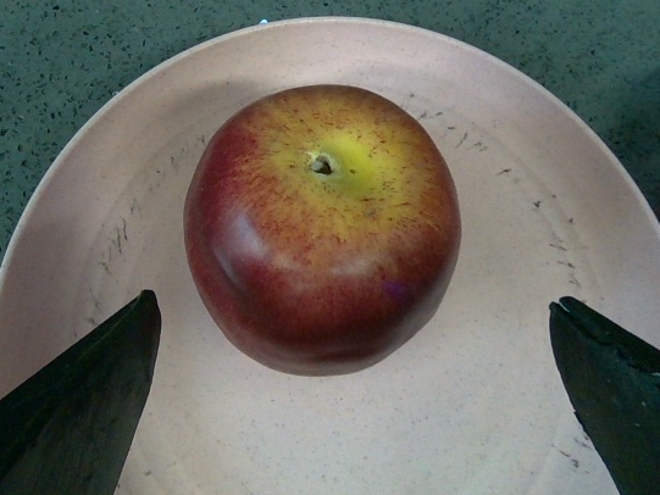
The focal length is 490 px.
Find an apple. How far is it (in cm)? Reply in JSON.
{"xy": [323, 217], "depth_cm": 11.1}
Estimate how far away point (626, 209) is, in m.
0.18
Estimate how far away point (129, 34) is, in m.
0.20
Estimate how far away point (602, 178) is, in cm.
18.1
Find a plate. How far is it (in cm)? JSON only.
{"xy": [464, 412], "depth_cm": 16.6}
